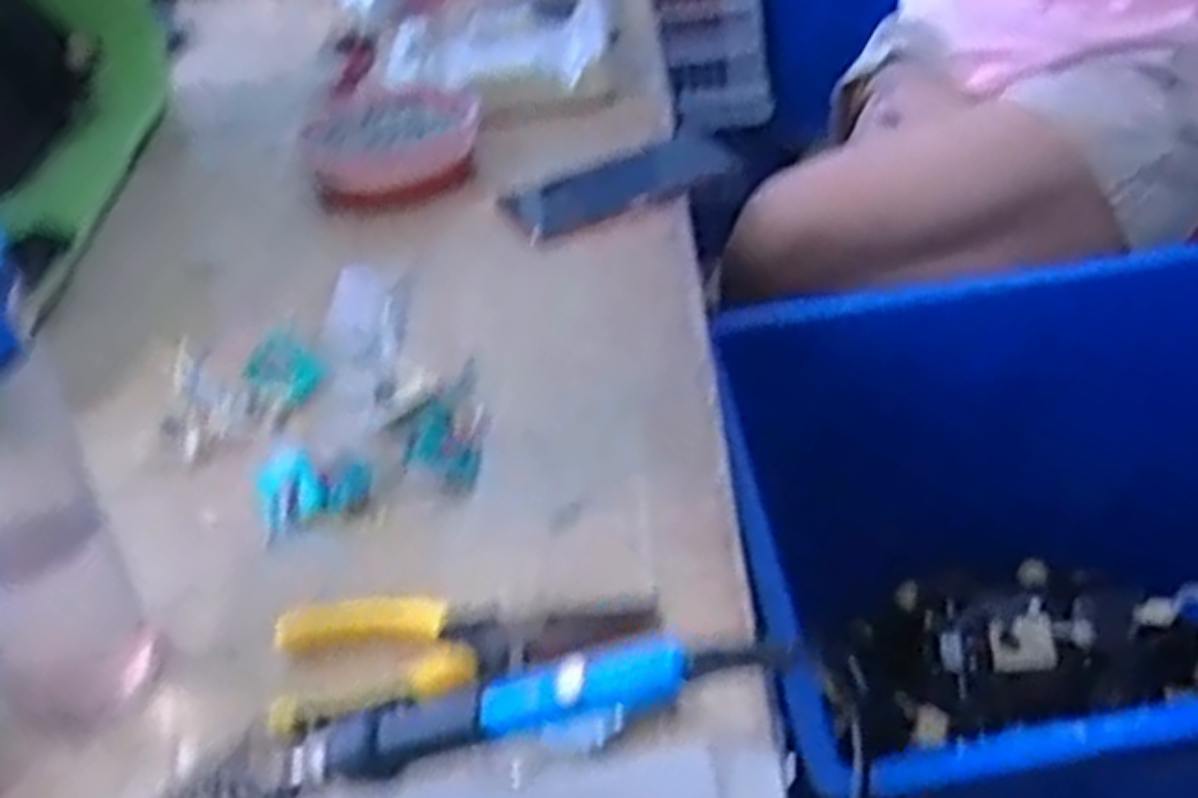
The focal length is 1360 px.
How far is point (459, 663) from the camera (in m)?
0.560
